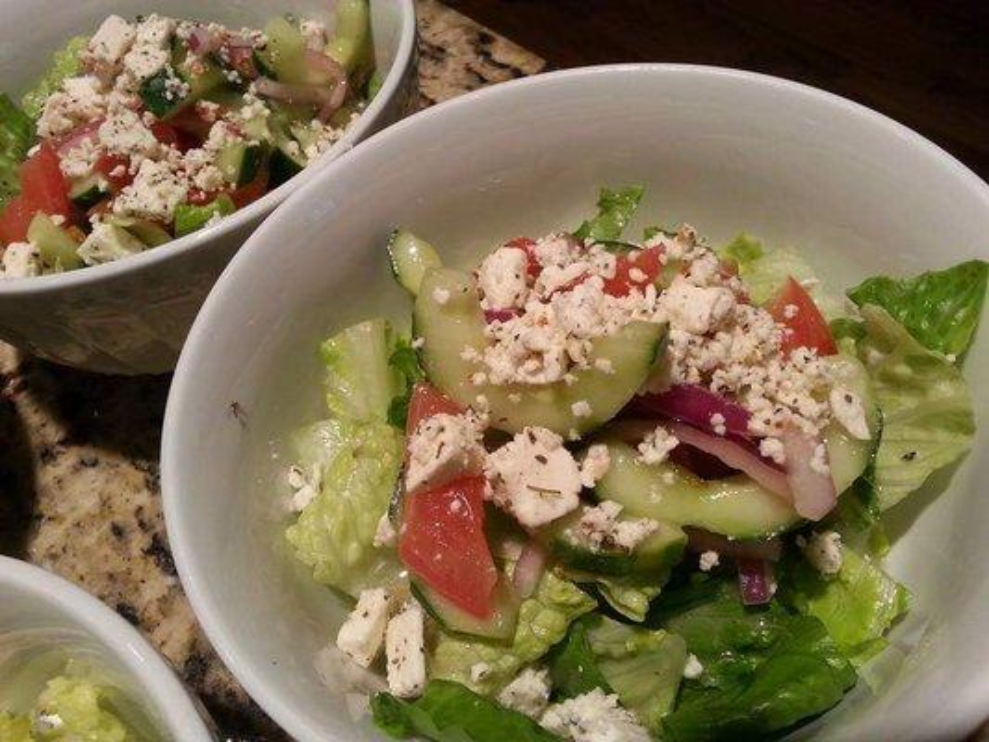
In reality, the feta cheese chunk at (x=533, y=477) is 18 millimetres wide.
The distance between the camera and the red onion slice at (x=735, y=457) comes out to 326 millimetres.
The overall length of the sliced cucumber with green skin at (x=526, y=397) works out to 46 millimetres.
